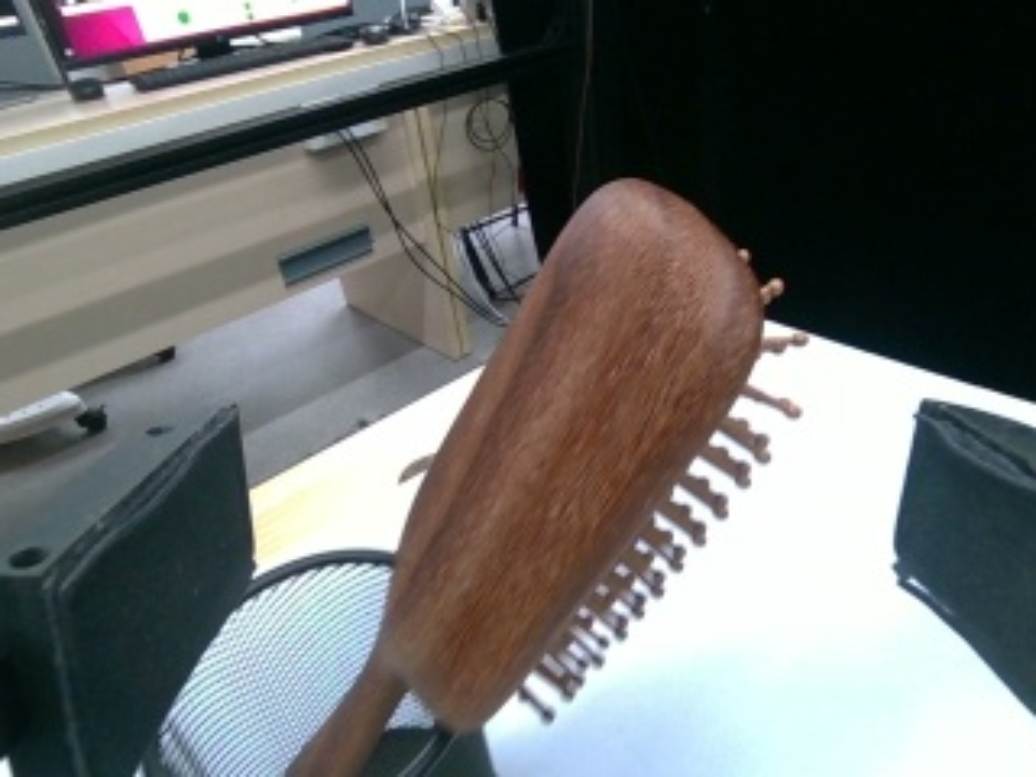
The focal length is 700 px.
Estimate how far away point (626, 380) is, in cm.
12.7
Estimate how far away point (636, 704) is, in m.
0.27
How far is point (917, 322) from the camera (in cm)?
121.0
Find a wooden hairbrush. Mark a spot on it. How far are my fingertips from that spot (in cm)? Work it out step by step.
Where the fingertips would meet: pixel (557, 434), depth ≈ 11.4 cm
Wooden hairbrush: pixel (535, 545), depth ≈ 13.8 cm
Ahead = object depth - fingertip depth = 13.8 - 11.4 = 2.4 cm
Right of the fingertips ≈ -0.2 cm
Down from the fingertips ≈ 2.3 cm
Straight-line distance = √(ahead² + right² + down²) = √(2.4² + (-0.2)² + 2.3²) = 3.3 cm
